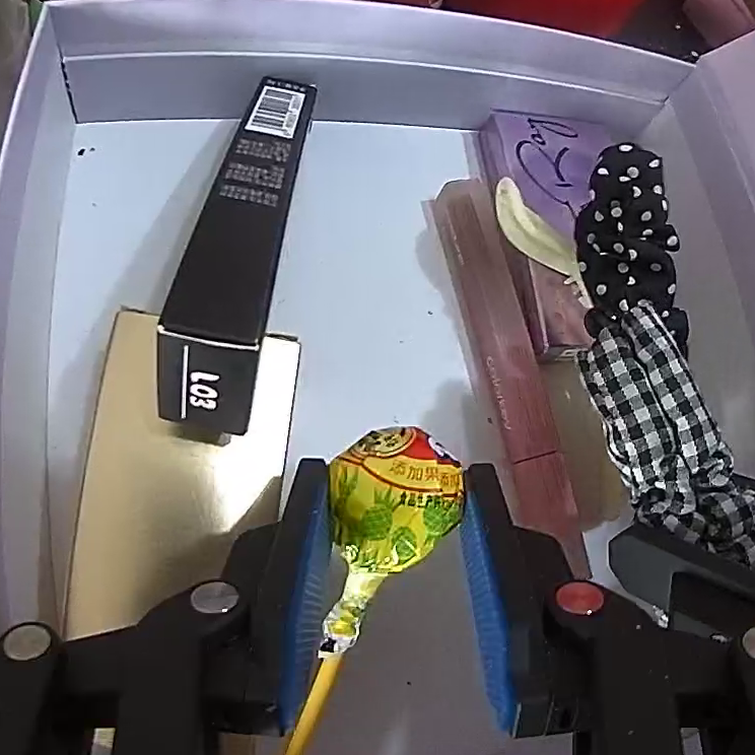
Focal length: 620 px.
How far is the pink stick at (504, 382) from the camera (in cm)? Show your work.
True span: about 2.1 cm
Edge pixels: (476, 390), (543, 372)
Span in the image = sqrt((543 - 476)^2 + (390 - 372)^2) = 69 px
Depth = focal length * true span / span in the image = 620 * 2.1 / 69 = 18.9 cm
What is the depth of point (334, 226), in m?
0.197
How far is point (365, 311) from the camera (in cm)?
19.0
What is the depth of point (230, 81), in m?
0.184
